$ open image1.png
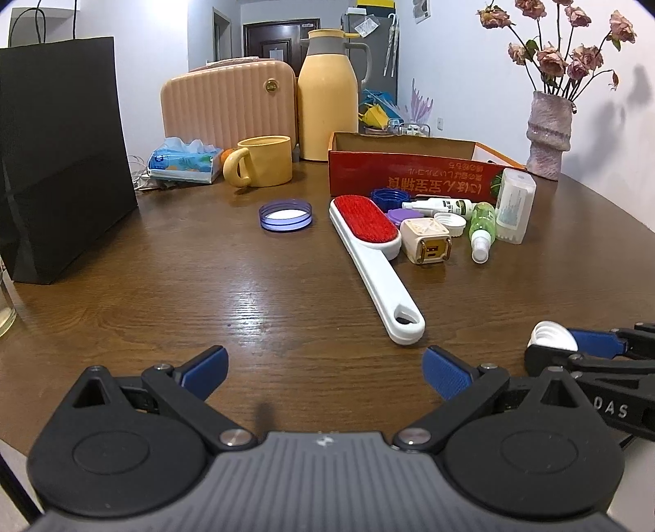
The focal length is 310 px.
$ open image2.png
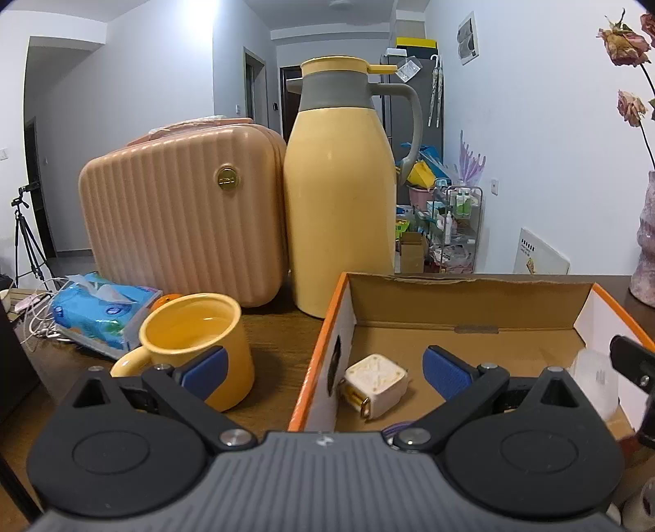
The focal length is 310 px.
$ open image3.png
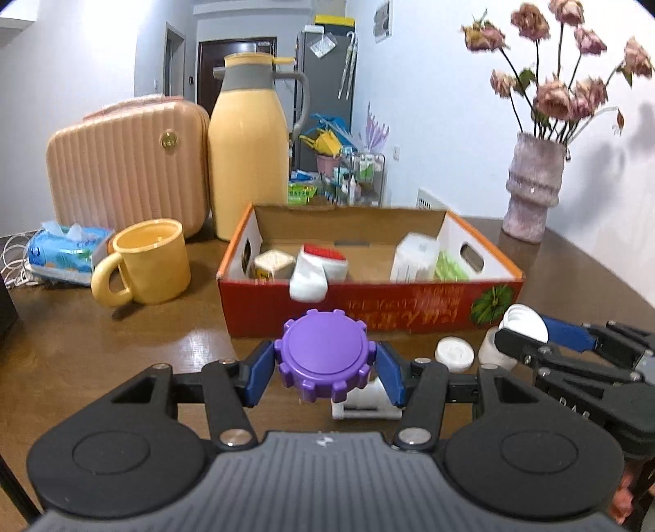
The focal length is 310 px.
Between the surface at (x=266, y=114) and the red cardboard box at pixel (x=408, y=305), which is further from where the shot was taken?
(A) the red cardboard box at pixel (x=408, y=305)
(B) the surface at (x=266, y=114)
(B)
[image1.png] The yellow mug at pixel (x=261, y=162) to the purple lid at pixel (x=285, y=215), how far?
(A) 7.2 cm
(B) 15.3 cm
(B)
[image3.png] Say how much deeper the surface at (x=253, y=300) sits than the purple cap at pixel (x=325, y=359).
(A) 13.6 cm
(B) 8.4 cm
(A)
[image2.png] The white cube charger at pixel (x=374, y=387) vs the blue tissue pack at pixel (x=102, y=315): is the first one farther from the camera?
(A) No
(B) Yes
(A)
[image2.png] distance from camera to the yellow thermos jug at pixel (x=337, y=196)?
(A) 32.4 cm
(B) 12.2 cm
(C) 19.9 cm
(A)
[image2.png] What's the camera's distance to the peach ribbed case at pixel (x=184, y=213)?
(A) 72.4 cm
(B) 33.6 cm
(B)
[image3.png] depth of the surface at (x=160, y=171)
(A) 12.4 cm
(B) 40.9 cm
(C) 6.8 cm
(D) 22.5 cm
(B)
